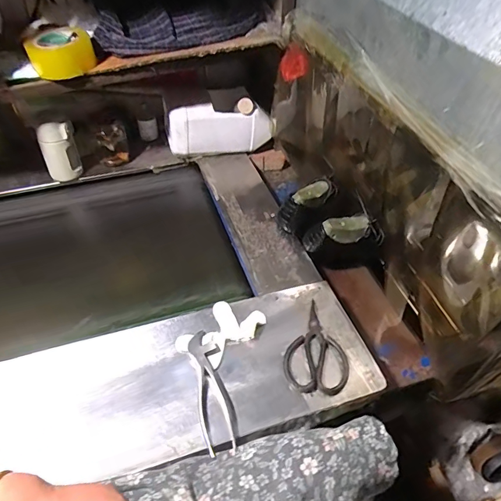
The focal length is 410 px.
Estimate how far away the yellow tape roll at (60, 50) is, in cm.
78.7
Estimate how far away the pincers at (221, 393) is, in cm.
61.6
